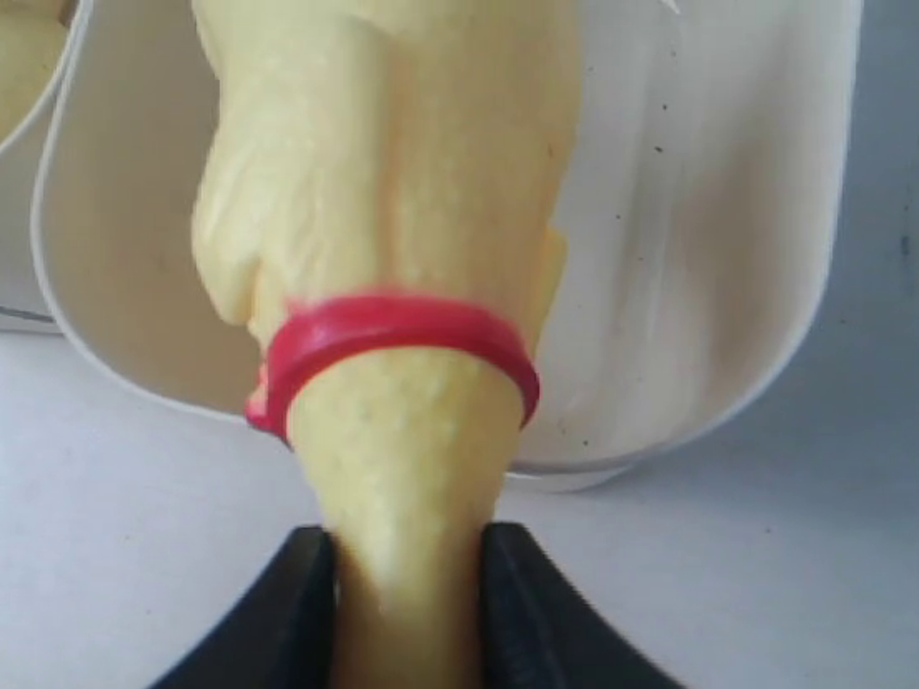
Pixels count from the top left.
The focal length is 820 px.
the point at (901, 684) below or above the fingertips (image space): below
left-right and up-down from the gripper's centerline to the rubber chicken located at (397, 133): 0 cm left; 6 cm up
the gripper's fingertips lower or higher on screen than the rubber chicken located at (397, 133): lower
